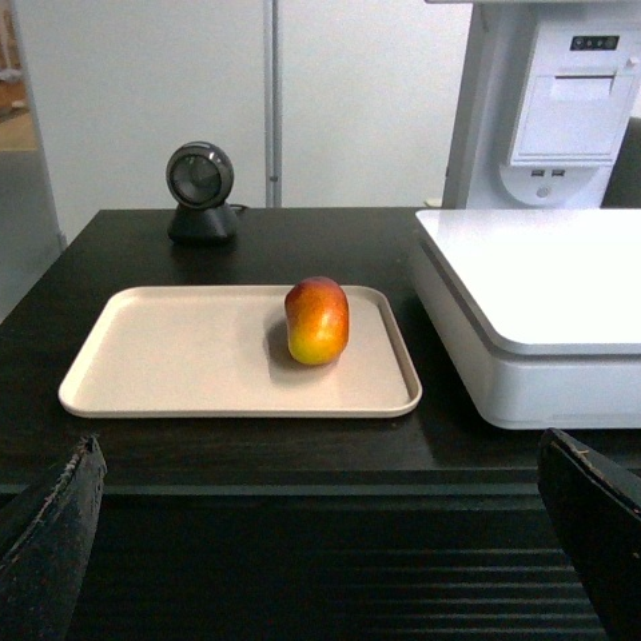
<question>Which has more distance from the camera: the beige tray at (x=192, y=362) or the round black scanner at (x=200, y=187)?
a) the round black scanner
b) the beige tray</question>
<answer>a</answer>
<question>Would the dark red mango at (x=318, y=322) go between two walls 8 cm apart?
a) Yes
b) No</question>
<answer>a</answer>
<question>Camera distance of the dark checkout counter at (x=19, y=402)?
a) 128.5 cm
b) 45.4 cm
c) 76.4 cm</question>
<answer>b</answer>
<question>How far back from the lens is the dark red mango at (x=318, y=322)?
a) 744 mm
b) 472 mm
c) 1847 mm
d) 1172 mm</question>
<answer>b</answer>
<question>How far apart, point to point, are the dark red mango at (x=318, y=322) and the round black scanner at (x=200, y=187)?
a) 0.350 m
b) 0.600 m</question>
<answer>a</answer>
